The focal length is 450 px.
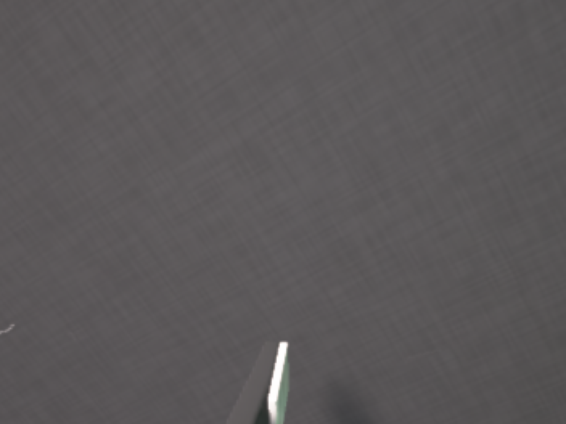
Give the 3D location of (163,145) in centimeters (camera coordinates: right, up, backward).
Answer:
(-4.2, 2.4, -16.4)

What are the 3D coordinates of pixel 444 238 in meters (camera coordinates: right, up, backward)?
(0.059, -0.010, -0.156)

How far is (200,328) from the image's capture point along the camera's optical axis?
18.4 centimetres

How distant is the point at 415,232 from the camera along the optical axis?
0.157m

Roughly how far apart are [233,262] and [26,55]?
101 mm

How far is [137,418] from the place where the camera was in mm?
204

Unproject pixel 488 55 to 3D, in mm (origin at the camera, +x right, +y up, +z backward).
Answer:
(65, 50, -136)

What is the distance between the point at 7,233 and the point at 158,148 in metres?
0.074

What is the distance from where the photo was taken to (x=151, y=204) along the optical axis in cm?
17.2

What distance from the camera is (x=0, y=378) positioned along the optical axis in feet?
0.687

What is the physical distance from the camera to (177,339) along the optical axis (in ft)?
0.616

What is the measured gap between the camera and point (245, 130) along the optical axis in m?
0.157

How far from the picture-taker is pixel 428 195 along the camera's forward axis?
0.152 meters

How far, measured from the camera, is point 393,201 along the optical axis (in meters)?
0.155
